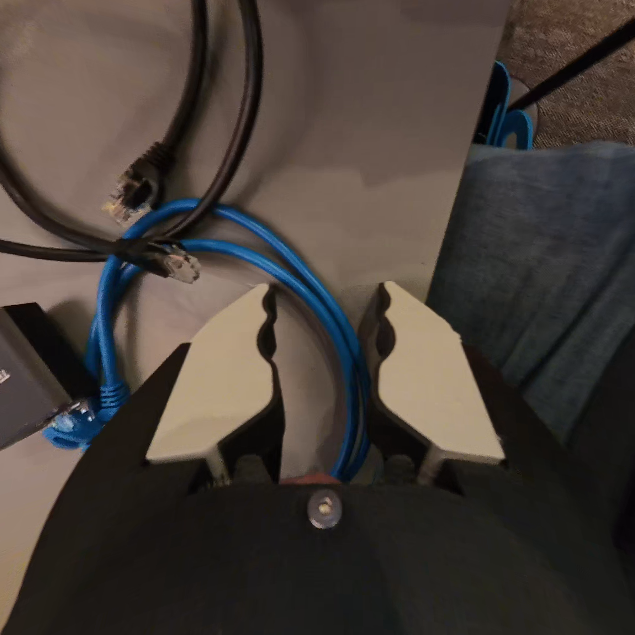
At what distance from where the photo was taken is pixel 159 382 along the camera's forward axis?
0.260 ft

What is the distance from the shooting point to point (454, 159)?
0.132 metres

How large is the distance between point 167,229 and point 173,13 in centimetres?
9.3

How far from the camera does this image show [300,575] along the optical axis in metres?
0.043

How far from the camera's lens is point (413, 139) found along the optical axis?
131 mm

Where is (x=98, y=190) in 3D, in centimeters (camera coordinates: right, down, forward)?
(-10.5, -6.1, 13.9)

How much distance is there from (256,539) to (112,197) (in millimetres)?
158

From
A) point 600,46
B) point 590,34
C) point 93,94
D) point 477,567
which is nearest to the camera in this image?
point 477,567

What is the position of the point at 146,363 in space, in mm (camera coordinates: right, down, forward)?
(-89, 24, 155)

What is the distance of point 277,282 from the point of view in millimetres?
145

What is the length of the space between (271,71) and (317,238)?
7.7 cm

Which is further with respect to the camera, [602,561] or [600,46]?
[600,46]

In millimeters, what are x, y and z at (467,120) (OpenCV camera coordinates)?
(70, -92, 128)

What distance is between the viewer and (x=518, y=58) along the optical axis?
705 mm

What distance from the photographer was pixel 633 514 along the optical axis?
0.137 meters

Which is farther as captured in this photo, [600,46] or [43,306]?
[600,46]

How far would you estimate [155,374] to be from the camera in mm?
82

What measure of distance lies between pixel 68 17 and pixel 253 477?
201 mm

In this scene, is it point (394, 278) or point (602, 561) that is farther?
point (394, 278)

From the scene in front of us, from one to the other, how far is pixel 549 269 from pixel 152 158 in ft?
0.743

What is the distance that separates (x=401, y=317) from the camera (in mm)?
101

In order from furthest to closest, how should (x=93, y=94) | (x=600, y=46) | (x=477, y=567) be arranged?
(x=600, y=46)
(x=93, y=94)
(x=477, y=567)

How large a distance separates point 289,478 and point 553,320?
0.609 ft
